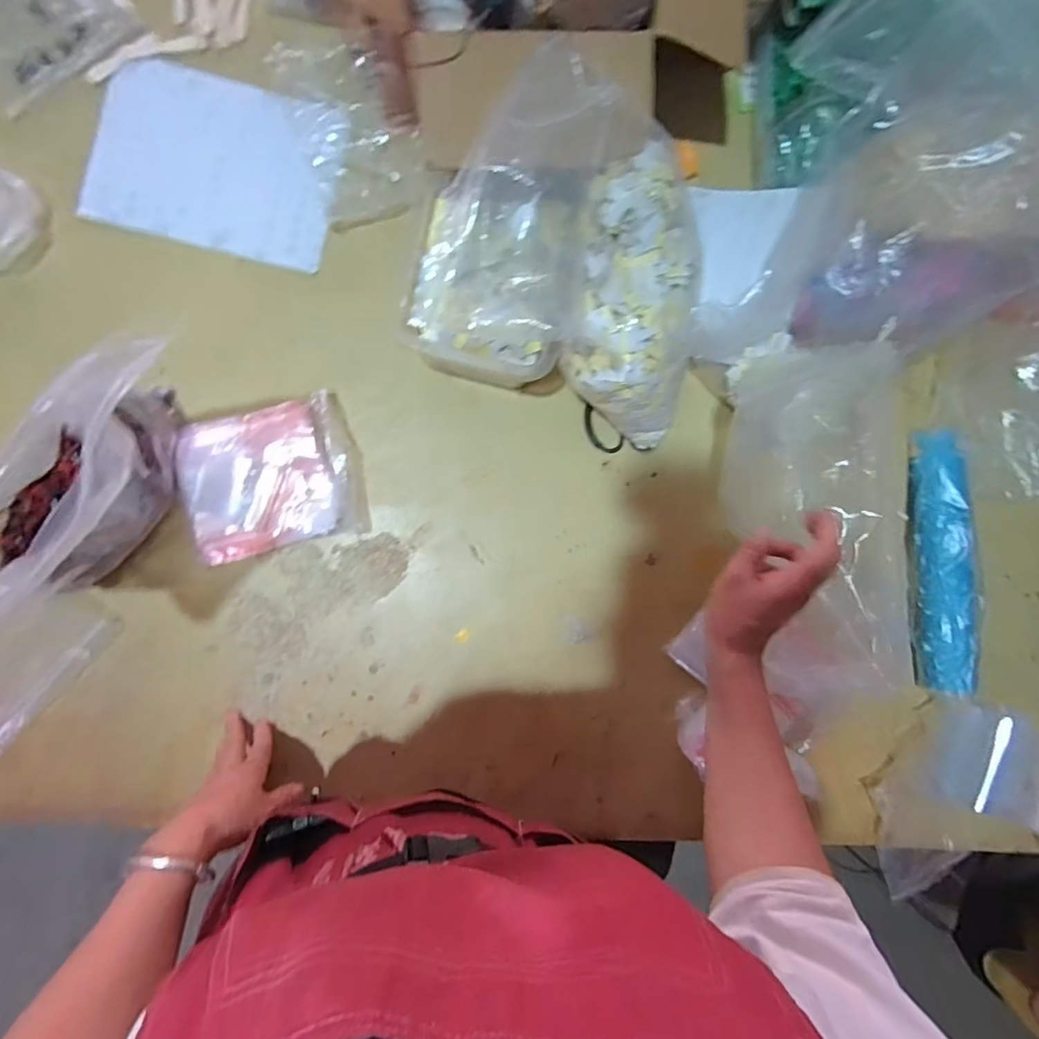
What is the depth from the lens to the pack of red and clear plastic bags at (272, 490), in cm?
60.2
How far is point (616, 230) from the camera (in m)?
0.50
